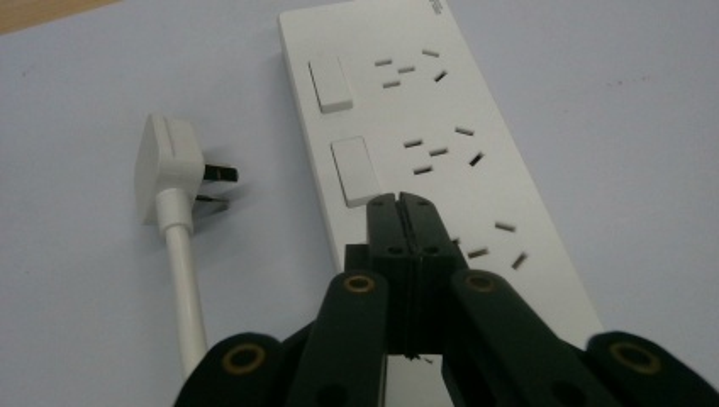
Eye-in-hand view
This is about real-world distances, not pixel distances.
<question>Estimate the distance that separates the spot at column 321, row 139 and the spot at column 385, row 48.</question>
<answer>2.3 in.</answer>
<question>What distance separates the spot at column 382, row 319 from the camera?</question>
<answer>2.4 in.</answer>
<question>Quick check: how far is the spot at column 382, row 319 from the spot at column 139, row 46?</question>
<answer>8.3 in.</answer>
